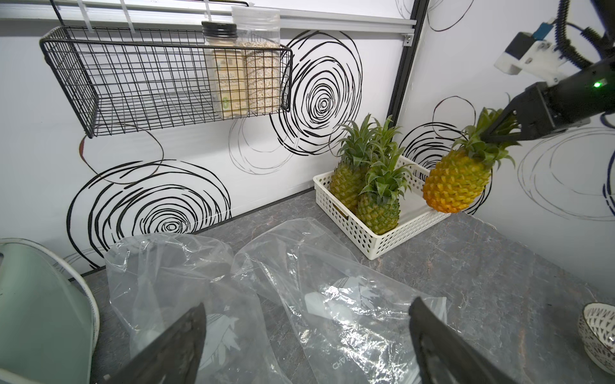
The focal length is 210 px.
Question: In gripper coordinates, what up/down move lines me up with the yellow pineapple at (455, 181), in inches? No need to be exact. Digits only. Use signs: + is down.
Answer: 3

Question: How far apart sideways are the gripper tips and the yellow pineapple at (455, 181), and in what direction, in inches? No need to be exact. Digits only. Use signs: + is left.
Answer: -12

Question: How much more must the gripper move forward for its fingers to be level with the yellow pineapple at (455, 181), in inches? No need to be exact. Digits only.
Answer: 13

